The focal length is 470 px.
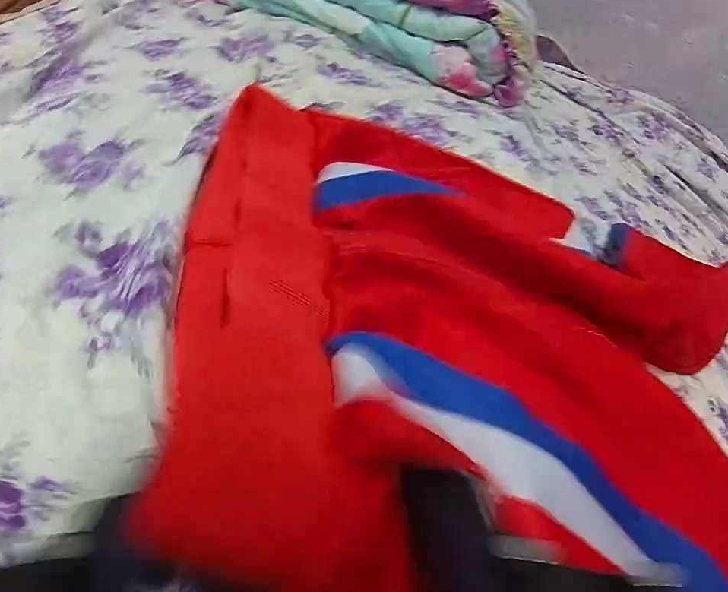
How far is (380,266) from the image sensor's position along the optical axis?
0.525 feet

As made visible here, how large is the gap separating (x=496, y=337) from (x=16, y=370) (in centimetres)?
15.4

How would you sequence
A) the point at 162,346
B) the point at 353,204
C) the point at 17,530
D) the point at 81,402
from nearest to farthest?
1. the point at 17,530
2. the point at 81,402
3. the point at 162,346
4. the point at 353,204

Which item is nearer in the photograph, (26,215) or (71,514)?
(71,514)

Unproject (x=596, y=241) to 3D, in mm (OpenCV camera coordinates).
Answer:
(189, -47, 343)

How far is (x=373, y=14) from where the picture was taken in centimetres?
42.8

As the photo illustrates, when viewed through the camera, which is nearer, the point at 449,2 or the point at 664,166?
the point at 449,2

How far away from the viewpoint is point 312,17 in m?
0.436

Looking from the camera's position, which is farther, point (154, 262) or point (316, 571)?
point (154, 262)

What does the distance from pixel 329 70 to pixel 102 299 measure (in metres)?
0.299

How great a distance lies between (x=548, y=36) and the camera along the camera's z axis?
73.3 centimetres

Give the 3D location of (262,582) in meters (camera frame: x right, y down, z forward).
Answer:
(-0.020, 0.060, 0.083)

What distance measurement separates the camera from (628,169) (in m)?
0.584

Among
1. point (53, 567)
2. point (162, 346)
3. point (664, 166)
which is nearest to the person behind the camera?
point (53, 567)

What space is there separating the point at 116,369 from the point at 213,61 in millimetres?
265

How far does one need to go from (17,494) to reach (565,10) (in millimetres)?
954

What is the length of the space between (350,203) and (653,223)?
0.458 m

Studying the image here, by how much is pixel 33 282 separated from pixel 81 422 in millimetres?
55

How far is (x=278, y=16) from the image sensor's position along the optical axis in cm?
43.4

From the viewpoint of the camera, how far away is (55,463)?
9.3 cm

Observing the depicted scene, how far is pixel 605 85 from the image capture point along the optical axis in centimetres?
71.8

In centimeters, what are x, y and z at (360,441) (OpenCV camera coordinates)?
(0.0, 3.3, 10.3)

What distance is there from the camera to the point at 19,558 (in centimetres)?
7.4
